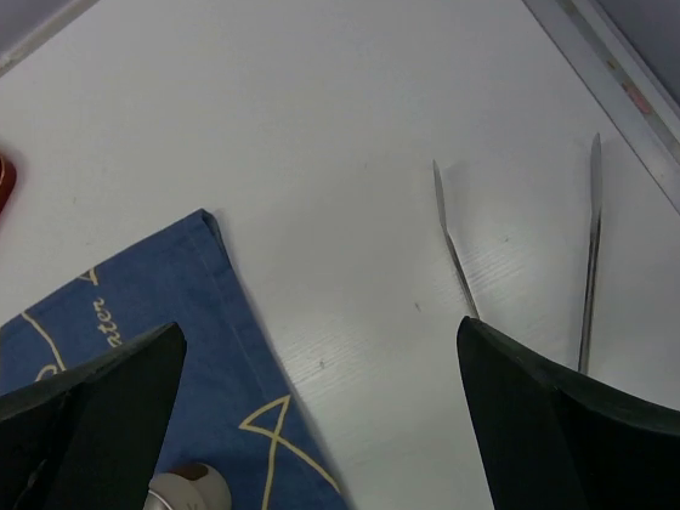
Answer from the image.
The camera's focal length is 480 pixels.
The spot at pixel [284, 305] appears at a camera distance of 40.6 cm.
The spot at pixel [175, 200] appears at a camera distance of 45.3 cm.
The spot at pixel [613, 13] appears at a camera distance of 38.6 cm.
